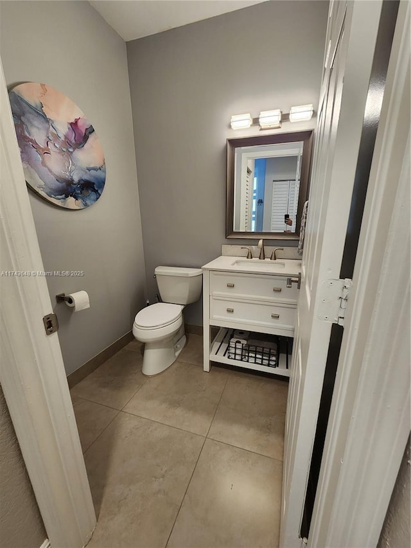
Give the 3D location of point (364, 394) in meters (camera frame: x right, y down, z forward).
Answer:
(0.30, 0.22, 0.41)

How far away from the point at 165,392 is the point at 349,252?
1523mm

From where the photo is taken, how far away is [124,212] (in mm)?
2021

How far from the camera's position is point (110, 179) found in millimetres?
1841

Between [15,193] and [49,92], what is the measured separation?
4.28 feet

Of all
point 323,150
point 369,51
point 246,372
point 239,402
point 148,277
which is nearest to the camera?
point 369,51

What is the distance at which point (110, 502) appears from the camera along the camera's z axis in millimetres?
996

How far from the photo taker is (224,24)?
5.42 feet

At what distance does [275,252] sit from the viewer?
6.08 feet

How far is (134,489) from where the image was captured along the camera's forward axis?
3.42ft

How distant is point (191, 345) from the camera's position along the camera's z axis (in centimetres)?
217

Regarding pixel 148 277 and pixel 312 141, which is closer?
pixel 312 141

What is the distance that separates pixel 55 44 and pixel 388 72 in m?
1.95

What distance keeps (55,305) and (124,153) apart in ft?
4.63

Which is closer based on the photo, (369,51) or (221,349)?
(369,51)

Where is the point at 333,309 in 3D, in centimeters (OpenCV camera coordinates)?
(29, 8, 50)

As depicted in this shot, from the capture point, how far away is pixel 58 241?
58.2 inches

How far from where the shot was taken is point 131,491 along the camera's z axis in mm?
1031

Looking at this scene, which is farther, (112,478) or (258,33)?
(258,33)

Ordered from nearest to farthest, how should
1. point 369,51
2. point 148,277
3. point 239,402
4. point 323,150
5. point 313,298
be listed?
point 369,51
point 313,298
point 323,150
point 239,402
point 148,277

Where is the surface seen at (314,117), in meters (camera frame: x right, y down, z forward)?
(0.79, -1.14, 1.60)

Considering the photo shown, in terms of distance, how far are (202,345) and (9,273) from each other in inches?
72.1

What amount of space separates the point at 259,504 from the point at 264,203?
1846 mm
